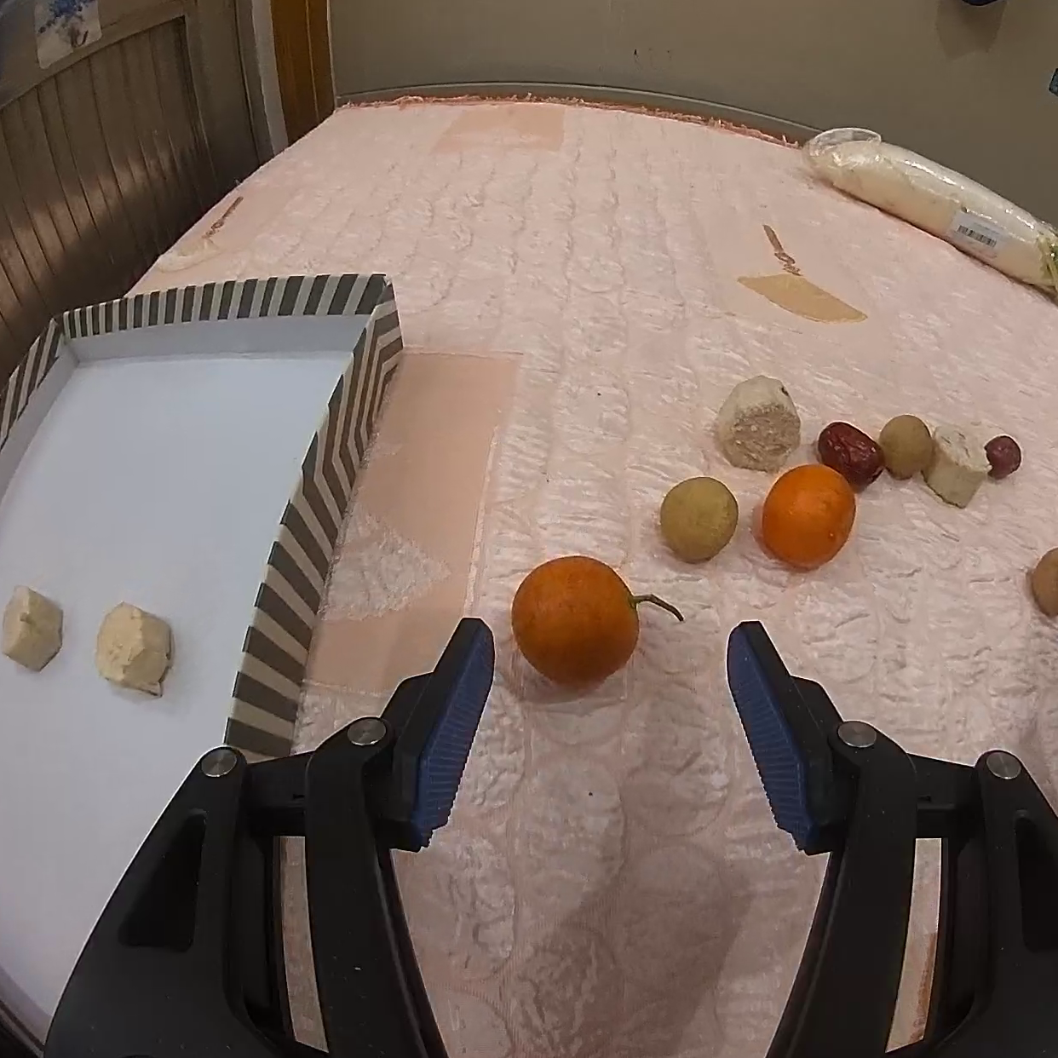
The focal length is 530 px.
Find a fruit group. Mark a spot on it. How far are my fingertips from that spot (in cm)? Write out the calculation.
Where the fingertips would meet: pixel (606, 646), depth: about 13.1 cm
Fruit group: pixel (574, 615), depth: about 11.9 cm
Forward = object depth - fingertip depth = 11.9 - 13.1 = -1.2 cm
Right of the fingertips: about -0.7 cm
Down from the fingertips: about -1.0 cm
Distance = sqrt(forward^2 + right^2 + down^2) = sqrt((-1.2)^2 + (-0.7)^2 + (-1.0)^2) = 1.7 cm
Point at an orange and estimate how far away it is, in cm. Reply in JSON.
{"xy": [811, 503], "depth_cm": 14.7}
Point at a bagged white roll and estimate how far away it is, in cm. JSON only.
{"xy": [877, 173], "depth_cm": 32.8}
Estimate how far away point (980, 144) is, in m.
0.484
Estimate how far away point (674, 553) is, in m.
0.163
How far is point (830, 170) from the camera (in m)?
0.351
